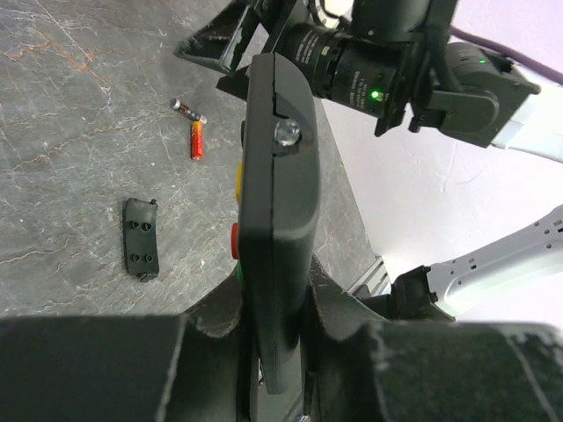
[request] Distance of the spot at column 201, row 121 from the lens?
[reply] 15 inches
[request] How far off is the spot at column 272, row 73 from whoever took this picture?
[reply] 3 inches
[request] What distance is the spot at column 497, row 61 from the camera at?
[reply] 11 inches
[request] Please tell me whether the spot at column 40, row 182 or the spot at column 507, row 266 is farther from the camera.
[reply] the spot at column 507, row 266
[request] how far away is the spot at column 165, row 270 from the camera in this shot
[reply] 11 inches
[request] So how far away from us is the spot at column 227, row 309 in this picture?
[reply] 3 inches
